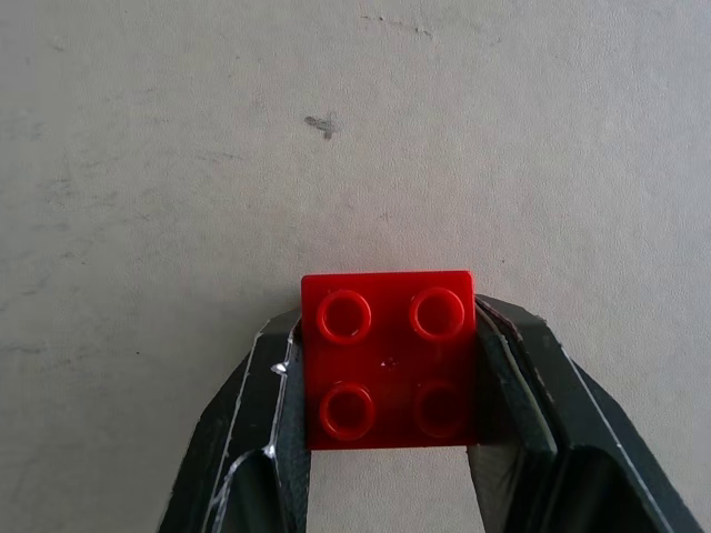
- Compute the depth difference, the spot at pixel column 231, row 158 minus the red brick at column 388, row 359. Answer in mm. Return JSON.
- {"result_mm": 35}
- Compute the depth difference, the spot at pixel column 130, row 259 minus the spot at pixel column 219, row 433. Answer in mm. Return JSON.
- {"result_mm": 48}
- Compute the depth difference, the spot at pixel column 602, row 211 minus the spot at pixel column 460, row 403. Answer in mm. Return JSON.
- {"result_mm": 39}
